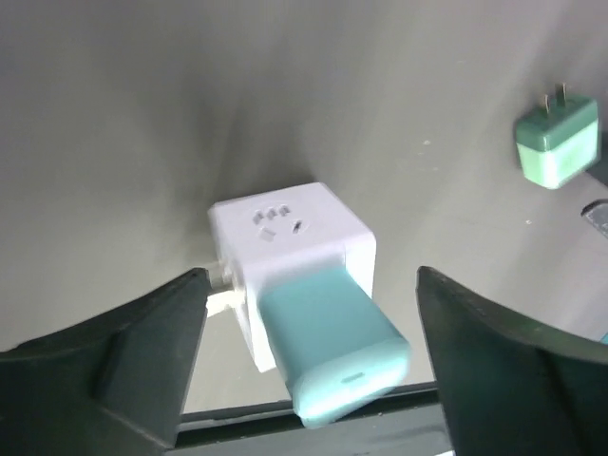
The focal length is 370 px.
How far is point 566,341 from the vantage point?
7.7cm

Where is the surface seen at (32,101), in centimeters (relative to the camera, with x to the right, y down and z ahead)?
(-10.0, -4.6, 13.3)

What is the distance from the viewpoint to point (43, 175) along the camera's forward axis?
14.7cm

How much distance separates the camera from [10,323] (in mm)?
174

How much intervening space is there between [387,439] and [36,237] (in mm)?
404

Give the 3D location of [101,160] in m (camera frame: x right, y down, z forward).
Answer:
(-0.086, -0.028, 0.153)

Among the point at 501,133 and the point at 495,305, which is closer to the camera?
the point at 495,305

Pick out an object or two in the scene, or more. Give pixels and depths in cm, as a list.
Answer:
- white socket cube (284, 237): 15.3 cm
- teal block (333, 351): 12.1 cm

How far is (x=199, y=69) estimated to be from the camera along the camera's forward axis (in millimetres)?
149

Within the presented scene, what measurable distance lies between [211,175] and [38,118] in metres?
0.07

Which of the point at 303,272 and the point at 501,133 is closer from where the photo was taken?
the point at 303,272

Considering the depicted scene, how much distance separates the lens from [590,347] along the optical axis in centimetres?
7.3

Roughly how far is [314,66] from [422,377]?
0.33m

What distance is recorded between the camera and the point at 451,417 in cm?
11.1

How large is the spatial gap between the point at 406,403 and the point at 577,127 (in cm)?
31.5

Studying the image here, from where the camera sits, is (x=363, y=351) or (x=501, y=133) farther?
(x=501, y=133)

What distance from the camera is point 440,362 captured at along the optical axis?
12.1 cm

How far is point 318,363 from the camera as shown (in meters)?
0.12
